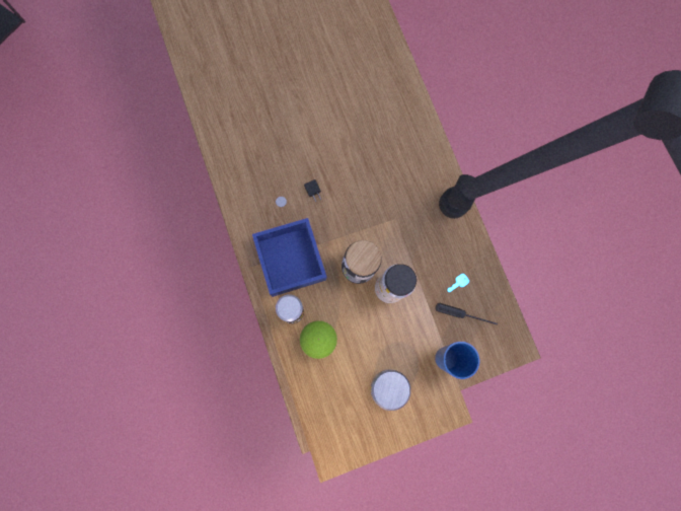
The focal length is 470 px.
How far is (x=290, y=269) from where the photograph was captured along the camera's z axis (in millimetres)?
1076

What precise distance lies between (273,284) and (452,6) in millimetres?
1534

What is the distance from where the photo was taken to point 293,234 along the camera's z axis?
3.579 feet

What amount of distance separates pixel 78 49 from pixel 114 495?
1620 mm

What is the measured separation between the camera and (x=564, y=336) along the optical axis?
1713 mm

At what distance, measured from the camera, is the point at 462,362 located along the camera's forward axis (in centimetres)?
102.2

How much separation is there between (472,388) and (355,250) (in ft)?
3.132

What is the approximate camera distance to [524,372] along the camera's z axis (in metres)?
1.681

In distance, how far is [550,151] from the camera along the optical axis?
28.75 inches

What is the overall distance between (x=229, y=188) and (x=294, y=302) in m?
0.351

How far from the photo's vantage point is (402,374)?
1.016 m

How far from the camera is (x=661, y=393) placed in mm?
1692

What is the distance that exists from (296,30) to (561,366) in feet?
4.668

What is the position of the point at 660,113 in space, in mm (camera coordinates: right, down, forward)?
(367, -163, 535)

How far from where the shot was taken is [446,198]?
1.094 meters

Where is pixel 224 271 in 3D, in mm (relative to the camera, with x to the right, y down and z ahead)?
(-417, 57, 1694)

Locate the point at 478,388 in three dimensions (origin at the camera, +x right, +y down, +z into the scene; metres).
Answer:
(0.490, 0.473, 1.663)
